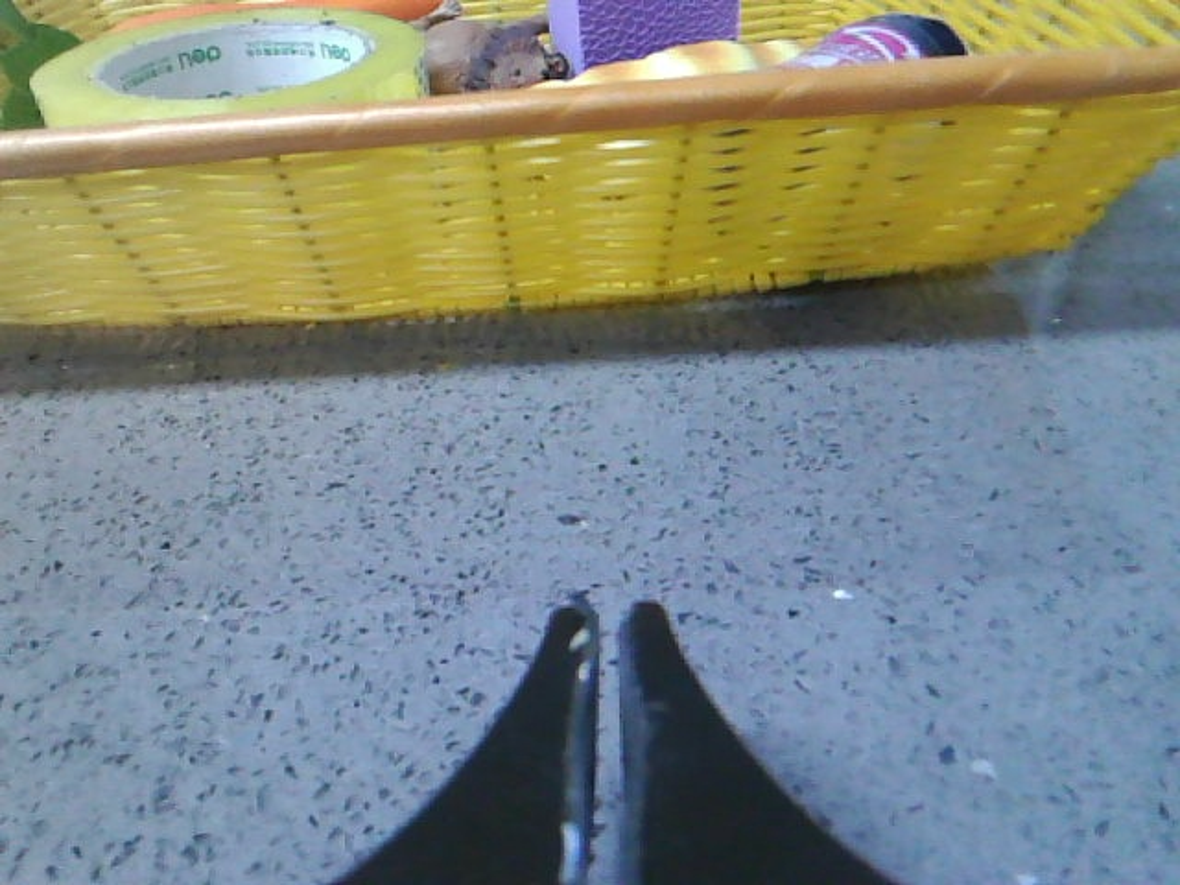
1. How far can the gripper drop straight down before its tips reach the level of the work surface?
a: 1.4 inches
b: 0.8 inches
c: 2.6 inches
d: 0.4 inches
a
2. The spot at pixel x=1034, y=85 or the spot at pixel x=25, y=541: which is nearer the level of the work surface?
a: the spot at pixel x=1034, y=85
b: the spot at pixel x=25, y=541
b
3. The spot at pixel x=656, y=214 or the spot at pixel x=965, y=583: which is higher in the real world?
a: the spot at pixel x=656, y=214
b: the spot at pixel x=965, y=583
a
